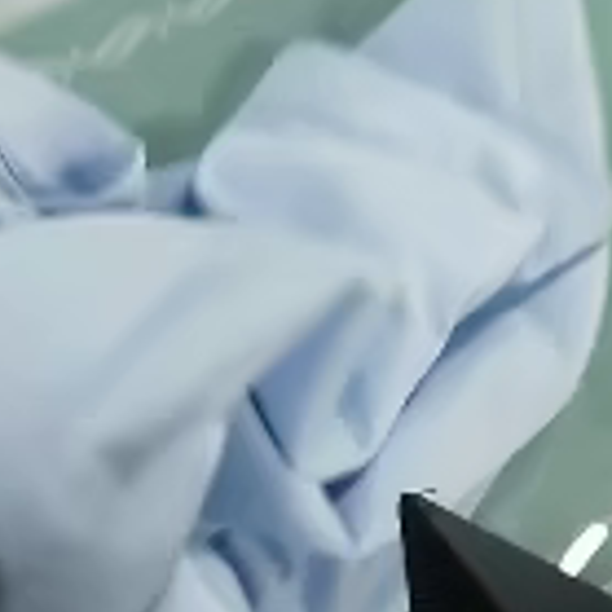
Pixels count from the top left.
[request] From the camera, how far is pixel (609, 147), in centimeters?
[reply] 39.8 cm
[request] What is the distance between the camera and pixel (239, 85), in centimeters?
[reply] 34.3 cm
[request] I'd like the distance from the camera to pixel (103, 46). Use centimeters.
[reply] 32.6 cm
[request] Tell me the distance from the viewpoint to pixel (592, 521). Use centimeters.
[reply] 38.3 cm
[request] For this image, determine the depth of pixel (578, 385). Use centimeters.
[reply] 38.0 cm
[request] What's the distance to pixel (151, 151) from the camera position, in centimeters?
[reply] 32.9 cm
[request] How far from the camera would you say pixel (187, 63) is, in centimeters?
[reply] 33.6 cm
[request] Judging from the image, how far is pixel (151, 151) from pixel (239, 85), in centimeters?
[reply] 3.7 cm
